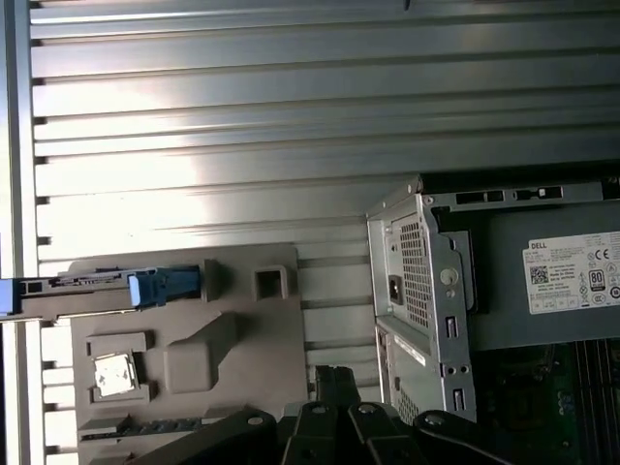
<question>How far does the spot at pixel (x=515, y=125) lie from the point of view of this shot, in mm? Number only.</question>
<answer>388</answer>
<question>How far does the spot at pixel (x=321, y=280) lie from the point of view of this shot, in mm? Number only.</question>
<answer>374</answer>
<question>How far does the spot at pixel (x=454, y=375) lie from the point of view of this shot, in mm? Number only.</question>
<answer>200</answer>
